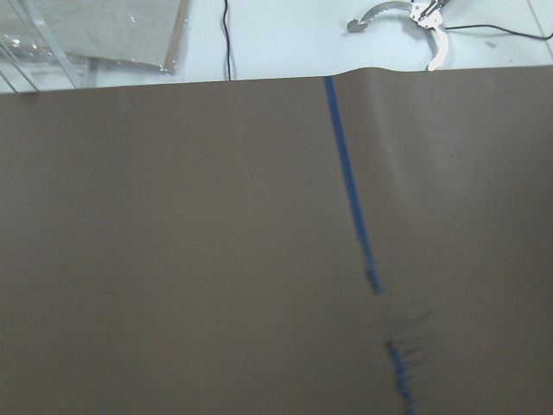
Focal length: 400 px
[INFO] foreground pick, the spot at pixel (288, 70) vs the spot at pixel (92, 122): the spot at pixel (92, 122)
[INFO] the spot at pixel (460, 81) depth (from camera): 48.4 centimetres
[INFO] depth to the spot at pixel (85, 46): 57.6 centimetres
[INFO] the spot at pixel (288, 70) to the spot at pixel (85, 46) straight line: 29.4 centimetres
[INFO] the spot at pixel (78, 386) camera depth: 35.2 centimetres
